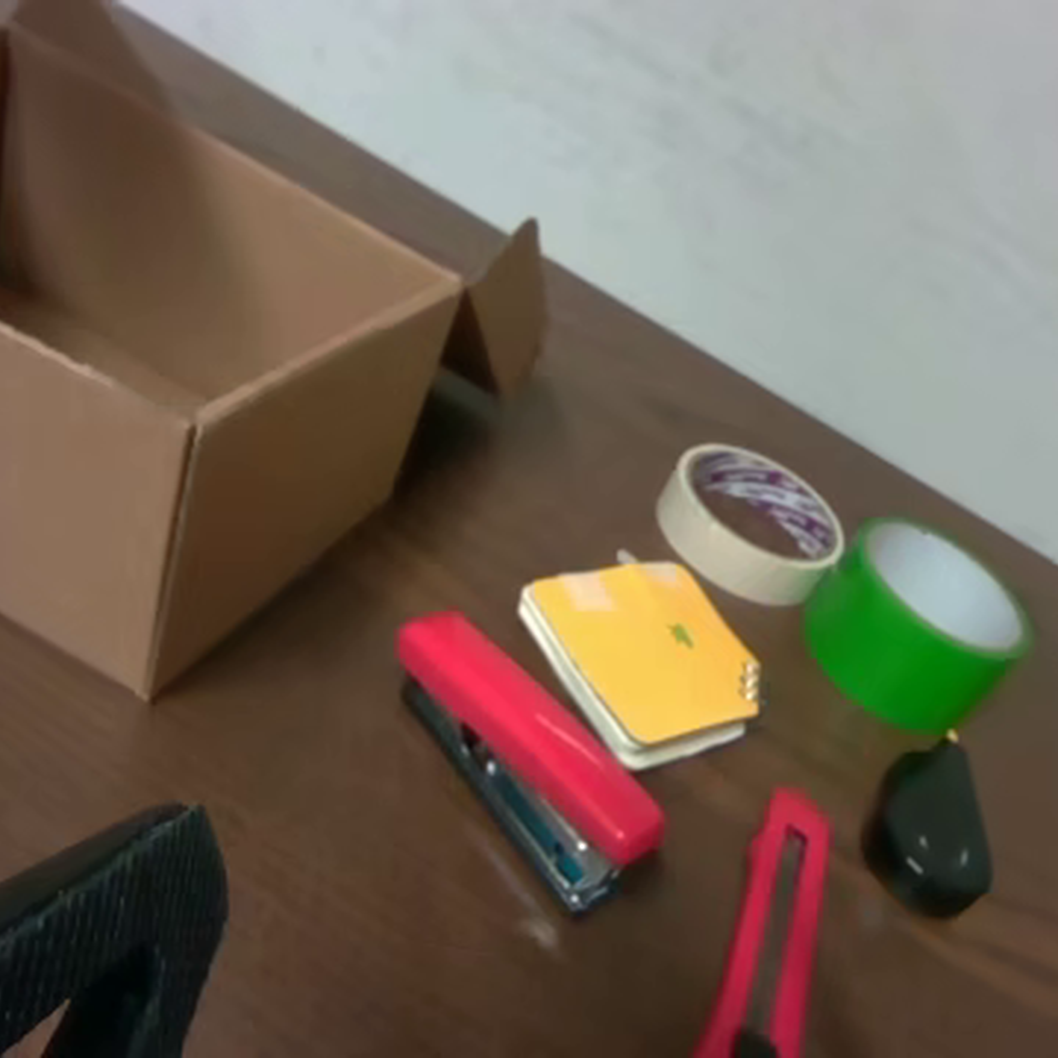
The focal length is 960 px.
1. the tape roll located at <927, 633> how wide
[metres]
0.080 metres
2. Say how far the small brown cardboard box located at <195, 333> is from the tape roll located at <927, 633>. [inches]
12.3 inches
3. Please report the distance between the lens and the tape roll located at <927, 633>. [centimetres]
38.2 centimetres
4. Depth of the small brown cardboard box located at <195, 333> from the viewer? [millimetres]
370 millimetres
